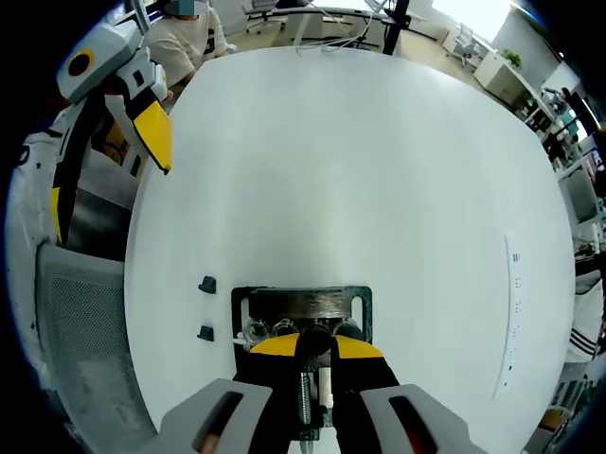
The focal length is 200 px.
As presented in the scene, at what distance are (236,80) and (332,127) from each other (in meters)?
0.217

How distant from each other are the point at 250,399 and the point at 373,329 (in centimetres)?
16.6

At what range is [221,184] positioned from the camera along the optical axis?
0.701 feet

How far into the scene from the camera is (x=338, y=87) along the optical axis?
0.842 ft

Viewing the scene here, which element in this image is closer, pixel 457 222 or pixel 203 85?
pixel 457 222

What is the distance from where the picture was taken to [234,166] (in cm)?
21.9

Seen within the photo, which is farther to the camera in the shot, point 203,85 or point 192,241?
point 203,85

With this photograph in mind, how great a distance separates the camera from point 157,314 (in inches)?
7.03

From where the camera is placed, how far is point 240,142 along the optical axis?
0.227 m

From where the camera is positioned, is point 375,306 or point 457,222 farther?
point 457,222

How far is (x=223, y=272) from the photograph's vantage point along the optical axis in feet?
0.633

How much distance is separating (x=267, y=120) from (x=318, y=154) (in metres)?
0.093

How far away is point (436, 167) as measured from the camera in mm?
228

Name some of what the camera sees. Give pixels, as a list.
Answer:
- dark stopper (316,340)

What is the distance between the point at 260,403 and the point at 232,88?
15.58 inches

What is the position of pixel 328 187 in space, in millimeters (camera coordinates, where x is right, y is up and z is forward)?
(18, 57, 215)

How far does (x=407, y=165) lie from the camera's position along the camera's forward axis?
22.6cm

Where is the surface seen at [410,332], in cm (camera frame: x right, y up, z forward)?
(10.8, -10.2, 18.3)
